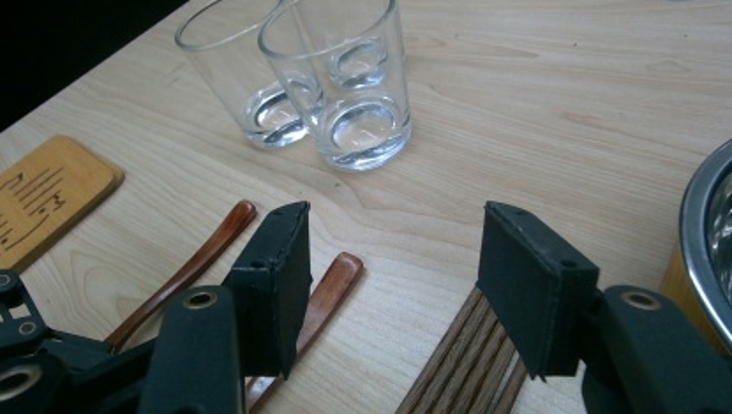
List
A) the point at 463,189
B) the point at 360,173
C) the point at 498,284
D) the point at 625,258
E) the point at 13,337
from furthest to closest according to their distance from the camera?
the point at 360,173 > the point at 463,189 > the point at 625,258 > the point at 13,337 > the point at 498,284

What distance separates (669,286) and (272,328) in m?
0.152

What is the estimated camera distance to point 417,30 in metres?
0.324

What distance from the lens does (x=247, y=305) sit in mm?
71

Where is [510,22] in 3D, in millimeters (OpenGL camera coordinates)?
(112, 144, -296)

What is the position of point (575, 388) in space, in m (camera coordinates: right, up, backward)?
(0.078, -0.067, -0.142)

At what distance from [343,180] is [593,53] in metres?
0.184

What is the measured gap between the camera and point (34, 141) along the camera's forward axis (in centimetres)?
38.8

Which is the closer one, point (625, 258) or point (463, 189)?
point (625, 258)

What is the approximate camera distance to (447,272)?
0.183m

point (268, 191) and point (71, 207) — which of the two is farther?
point (71, 207)

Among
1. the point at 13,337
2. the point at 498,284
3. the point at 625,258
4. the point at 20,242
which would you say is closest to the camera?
the point at 498,284

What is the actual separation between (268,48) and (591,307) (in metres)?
0.186

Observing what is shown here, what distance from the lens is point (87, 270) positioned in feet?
0.819

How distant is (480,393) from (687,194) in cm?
9.9

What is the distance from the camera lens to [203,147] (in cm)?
30.1

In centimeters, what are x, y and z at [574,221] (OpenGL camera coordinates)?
(9.9, -0.7, -18.2)

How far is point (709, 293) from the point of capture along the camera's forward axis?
10.5cm

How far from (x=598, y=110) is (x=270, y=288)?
0.224 meters

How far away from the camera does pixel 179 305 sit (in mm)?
66

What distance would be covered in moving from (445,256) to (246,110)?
0.529 feet

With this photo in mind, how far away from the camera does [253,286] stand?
7.0 cm

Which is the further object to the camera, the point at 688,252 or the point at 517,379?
the point at 517,379
